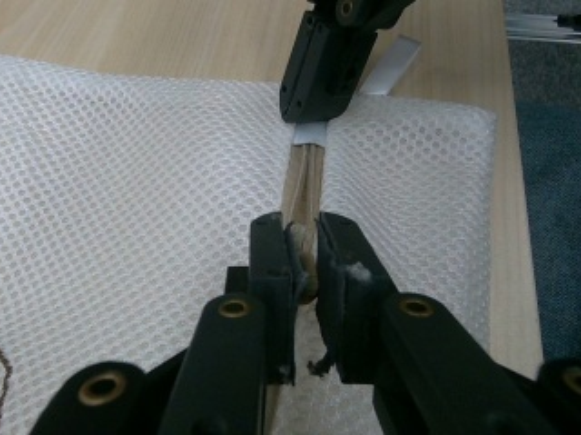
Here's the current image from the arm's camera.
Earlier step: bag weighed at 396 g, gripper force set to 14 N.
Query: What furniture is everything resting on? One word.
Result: Table
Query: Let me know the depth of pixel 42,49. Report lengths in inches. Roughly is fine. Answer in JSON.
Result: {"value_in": 8}
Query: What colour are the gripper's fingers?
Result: Black
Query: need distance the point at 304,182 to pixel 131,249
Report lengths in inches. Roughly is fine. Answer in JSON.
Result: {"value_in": 3}
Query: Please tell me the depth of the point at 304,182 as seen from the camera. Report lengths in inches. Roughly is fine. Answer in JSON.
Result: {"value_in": 6}
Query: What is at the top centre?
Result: It is part of another black robot gripper, holding the end of a strip.
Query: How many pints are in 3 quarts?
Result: 6 pints
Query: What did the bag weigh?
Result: 396 g
